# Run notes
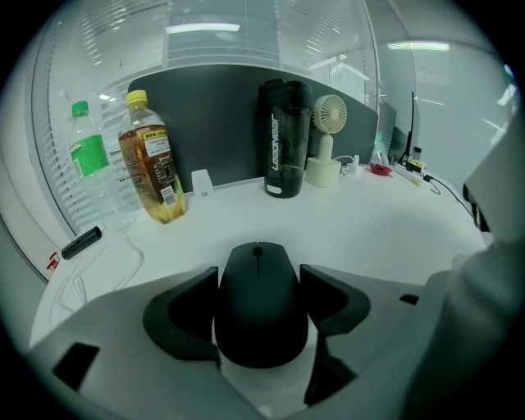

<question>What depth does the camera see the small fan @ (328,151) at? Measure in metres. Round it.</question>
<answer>0.27 metres</answer>
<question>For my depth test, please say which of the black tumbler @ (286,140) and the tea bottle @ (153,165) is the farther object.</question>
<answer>the black tumbler</answer>
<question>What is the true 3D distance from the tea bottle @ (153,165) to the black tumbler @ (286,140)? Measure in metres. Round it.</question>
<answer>0.20 metres</answer>
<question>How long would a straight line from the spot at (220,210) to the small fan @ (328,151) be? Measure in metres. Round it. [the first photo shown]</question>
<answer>0.28 metres</answer>
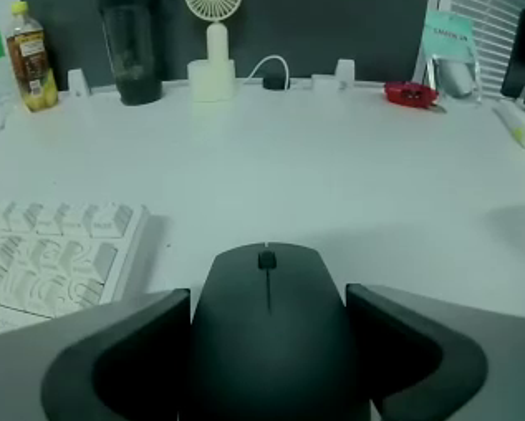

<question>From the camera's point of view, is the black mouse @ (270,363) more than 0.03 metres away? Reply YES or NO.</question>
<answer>YES</answer>
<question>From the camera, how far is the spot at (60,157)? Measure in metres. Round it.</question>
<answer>0.24 metres</answer>
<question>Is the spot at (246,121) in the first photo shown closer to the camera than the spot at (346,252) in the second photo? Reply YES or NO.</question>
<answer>NO</answer>
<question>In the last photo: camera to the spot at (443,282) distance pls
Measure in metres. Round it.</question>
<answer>0.13 metres</answer>
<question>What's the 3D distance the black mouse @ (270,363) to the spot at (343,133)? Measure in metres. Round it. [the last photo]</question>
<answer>0.26 metres</answer>
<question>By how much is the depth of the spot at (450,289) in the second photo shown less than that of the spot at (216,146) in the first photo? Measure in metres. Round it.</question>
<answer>0.08 metres</answer>
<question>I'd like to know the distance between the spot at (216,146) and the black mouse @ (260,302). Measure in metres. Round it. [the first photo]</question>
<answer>0.25 metres</answer>
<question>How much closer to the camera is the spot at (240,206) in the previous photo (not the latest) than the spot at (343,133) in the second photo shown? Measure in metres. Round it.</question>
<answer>0.06 metres</answer>
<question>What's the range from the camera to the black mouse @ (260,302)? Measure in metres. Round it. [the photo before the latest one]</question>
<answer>0.07 metres</answer>
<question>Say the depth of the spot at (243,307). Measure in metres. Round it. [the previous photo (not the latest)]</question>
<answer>0.07 metres</answer>
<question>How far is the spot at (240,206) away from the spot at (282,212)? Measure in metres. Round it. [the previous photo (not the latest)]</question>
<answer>0.07 metres</answer>
